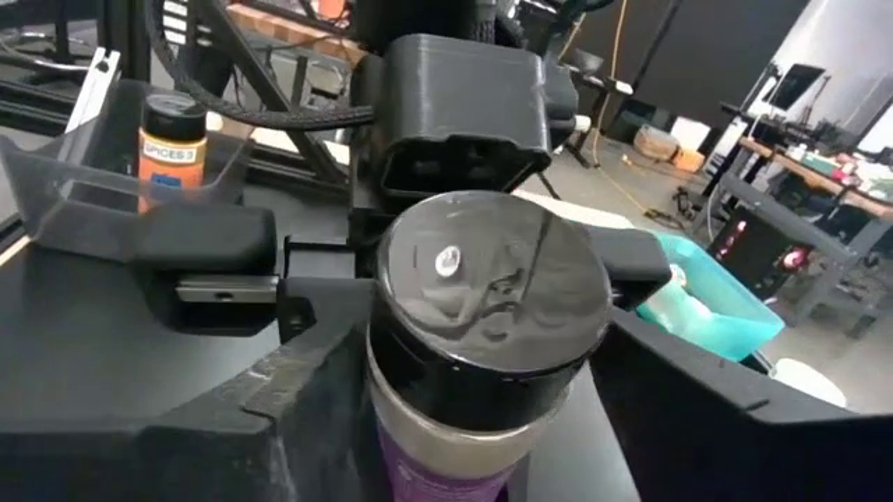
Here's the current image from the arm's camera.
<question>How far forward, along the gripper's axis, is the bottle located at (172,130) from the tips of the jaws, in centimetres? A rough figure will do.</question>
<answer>25</answer>
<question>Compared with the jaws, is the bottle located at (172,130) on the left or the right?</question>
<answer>left</answer>
